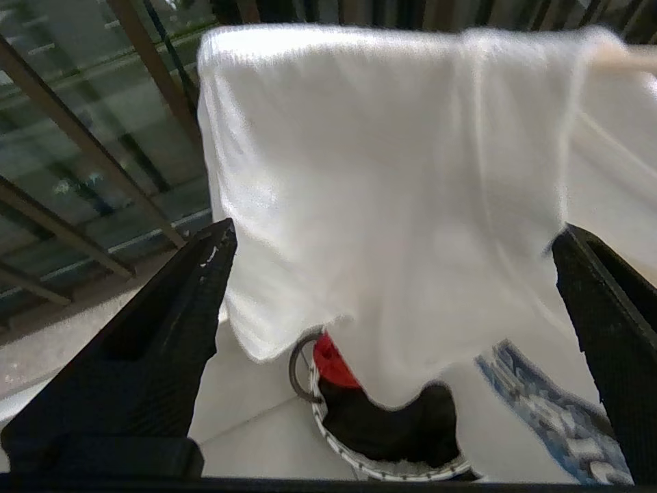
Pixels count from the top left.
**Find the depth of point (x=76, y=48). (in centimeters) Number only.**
54.7

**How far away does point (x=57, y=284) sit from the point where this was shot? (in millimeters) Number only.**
951

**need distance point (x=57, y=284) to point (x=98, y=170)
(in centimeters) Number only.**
36.2

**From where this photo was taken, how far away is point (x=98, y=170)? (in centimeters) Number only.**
72.3

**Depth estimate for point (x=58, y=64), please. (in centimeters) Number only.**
55.5

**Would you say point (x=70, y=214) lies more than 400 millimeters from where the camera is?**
yes

